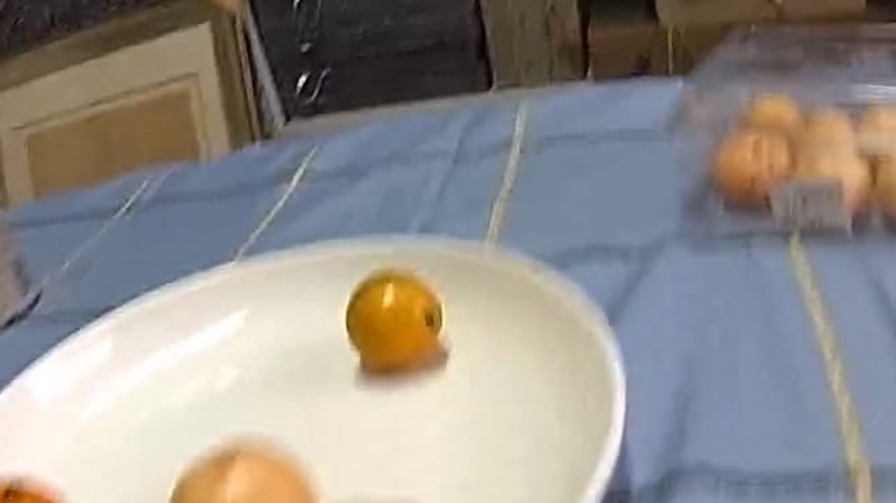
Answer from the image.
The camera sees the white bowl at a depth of 282 mm.
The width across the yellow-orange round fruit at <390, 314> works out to 39 mm.
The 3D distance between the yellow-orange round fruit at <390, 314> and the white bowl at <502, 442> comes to 72 mm.
